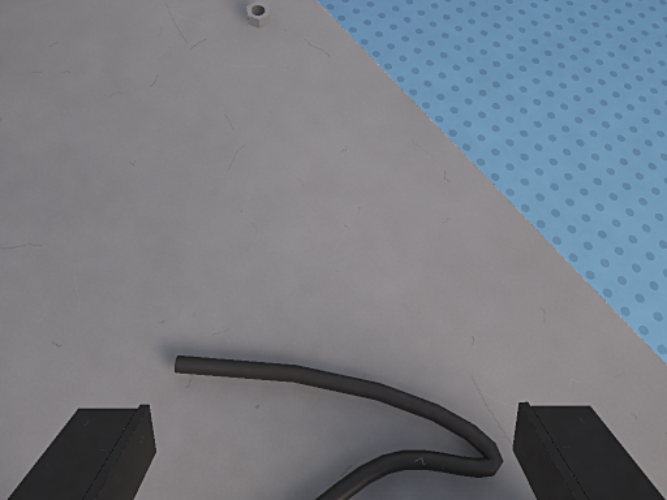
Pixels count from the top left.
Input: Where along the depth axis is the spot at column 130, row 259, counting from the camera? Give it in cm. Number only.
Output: 17.0
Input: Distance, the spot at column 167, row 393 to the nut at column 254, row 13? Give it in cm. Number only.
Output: 16.6
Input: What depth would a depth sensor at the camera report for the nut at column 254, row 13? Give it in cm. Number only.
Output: 22.0
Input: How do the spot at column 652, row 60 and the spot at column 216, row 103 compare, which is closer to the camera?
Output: spot at column 216, row 103
